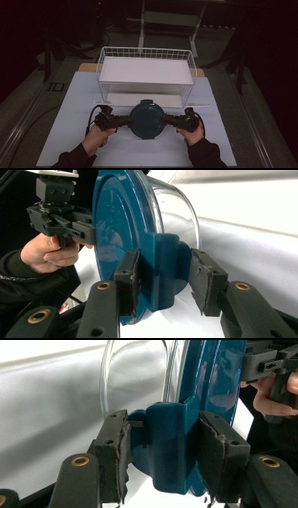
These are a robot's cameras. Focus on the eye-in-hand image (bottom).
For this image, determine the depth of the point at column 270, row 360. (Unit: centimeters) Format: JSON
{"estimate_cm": 19.3}
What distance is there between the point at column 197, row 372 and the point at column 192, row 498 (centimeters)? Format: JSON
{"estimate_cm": 19.6}
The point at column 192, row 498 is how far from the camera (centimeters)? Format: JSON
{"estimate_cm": 25.2}
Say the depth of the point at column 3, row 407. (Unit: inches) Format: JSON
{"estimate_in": 6.6}
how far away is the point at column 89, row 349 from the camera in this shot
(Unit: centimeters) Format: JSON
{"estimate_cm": 26.1}
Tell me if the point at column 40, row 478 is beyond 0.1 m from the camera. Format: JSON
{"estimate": true}
